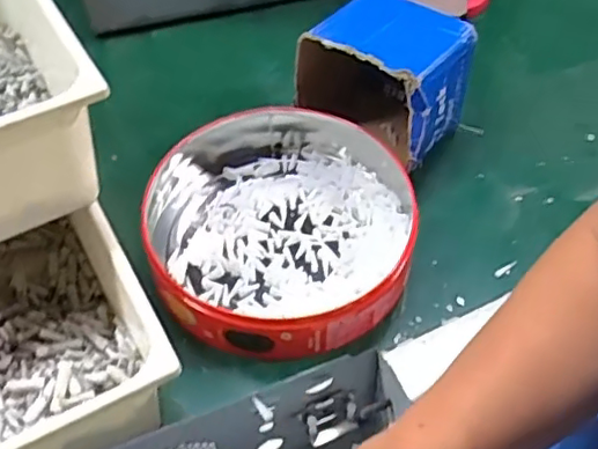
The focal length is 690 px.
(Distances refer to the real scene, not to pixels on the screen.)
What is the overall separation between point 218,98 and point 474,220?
0.319 meters

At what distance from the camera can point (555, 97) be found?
77.9 cm

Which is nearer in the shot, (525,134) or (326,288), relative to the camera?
(326,288)

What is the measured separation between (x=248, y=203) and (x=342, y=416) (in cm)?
26.7

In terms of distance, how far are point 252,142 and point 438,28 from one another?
225mm

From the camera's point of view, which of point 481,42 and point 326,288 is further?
point 481,42

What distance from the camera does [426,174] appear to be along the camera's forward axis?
0.718 meters

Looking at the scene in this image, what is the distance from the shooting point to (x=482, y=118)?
75.1cm

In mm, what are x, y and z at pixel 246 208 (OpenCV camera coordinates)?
(-51, -15, 680)

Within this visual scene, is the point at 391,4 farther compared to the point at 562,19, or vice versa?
the point at 562,19

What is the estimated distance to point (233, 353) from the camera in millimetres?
585

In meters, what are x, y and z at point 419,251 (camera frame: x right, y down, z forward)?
(0.113, 0.026, 0.642)

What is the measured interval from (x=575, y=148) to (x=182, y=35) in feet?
1.573

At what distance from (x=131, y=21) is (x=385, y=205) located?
403 millimetres

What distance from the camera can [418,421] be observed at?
30.7 centimetres

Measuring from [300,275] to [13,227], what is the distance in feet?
0.799

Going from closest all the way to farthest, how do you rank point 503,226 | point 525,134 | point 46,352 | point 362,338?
point 46,352 < point 362,338 < point 503,226 < point 525,134

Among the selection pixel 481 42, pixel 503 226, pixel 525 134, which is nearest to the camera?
pixel 503 226

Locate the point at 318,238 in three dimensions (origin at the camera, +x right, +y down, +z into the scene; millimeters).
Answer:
(19, 14, 657)

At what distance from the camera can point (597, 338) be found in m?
0.315

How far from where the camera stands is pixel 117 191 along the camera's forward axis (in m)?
0.733

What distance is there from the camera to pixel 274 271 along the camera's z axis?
2.084 ft

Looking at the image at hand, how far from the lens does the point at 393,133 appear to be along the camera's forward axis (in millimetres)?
750
